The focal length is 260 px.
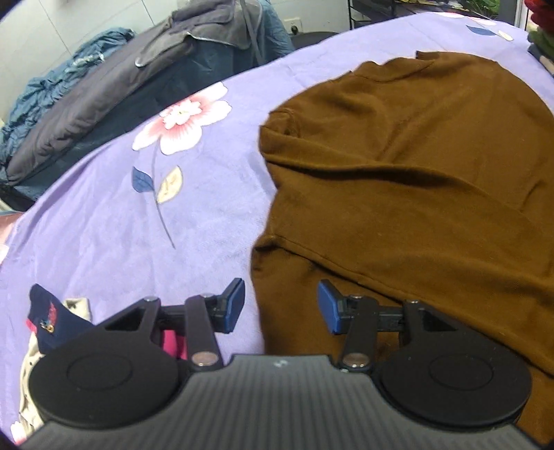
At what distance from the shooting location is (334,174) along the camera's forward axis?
8.83 inches

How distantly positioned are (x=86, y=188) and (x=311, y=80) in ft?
1.215

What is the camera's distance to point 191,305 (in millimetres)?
91

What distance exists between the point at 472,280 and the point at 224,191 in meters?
0.239

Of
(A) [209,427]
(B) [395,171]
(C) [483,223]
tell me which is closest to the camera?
(A) [209,427]

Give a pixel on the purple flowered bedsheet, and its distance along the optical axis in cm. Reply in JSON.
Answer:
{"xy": [121, 221], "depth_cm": 26.6}

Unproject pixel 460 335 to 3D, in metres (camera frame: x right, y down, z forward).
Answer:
(0.059, 0.035, 0.062)

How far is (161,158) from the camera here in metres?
0.302

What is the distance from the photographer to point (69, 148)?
0.685 meters

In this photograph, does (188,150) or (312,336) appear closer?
(312,336)

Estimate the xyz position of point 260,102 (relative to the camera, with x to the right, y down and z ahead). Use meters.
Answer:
(-0.023, -0.163, 0.309)

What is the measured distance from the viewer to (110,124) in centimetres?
66.4

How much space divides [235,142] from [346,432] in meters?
0.288

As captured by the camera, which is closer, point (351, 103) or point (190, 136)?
point (351, 103)

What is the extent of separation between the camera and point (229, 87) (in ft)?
1.133

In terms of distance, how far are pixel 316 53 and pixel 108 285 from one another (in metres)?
0.428

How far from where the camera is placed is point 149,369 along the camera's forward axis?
0.053 metres

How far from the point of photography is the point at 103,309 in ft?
0.705
